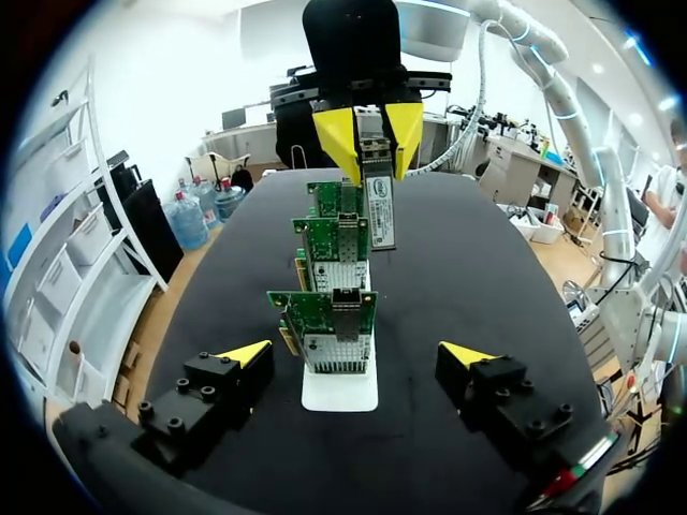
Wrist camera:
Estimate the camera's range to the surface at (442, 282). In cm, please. ~33.1 centimetres.
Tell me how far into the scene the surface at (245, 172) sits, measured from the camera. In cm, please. ~187.3 centimetres.
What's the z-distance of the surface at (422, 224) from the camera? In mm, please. ~444 millimetres.
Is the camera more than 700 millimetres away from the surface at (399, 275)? No.
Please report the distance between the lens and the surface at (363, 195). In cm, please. ~24.3 centimetres.
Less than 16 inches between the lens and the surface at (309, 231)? Yes.
